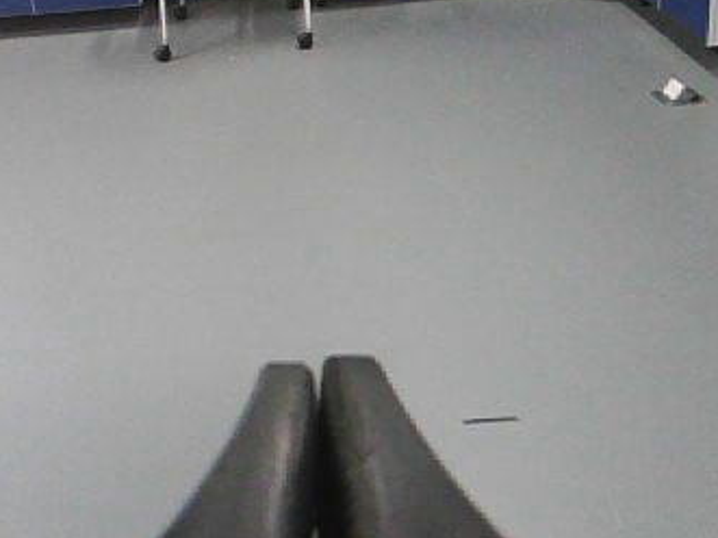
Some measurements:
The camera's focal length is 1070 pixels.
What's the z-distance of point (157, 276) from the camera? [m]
roughly 2.28 metres
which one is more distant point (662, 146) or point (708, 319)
point (662, 146)
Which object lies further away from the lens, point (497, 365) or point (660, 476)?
point (497, 365)
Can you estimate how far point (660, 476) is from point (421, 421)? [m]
roughly 0.38 metres
